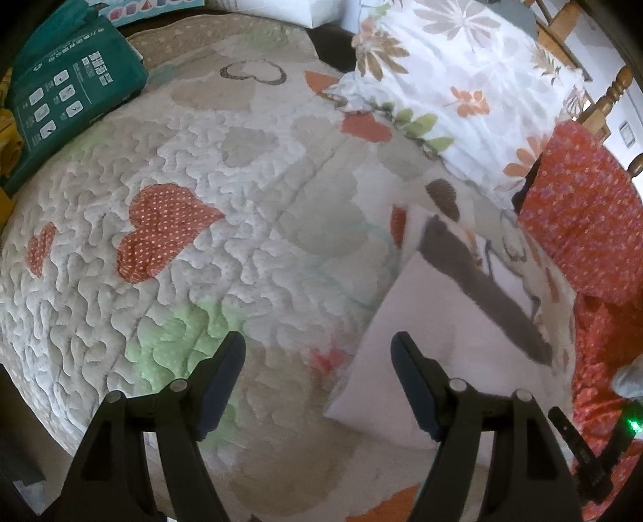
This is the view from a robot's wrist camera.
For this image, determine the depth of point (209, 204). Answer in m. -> 0.19 m.
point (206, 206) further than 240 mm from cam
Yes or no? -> No.
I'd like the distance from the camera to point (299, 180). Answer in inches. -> 9 in.
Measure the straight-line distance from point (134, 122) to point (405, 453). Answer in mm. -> 431 mm.
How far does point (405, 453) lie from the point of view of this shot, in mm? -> 160 mm.
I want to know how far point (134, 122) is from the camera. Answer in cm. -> 18 cm.
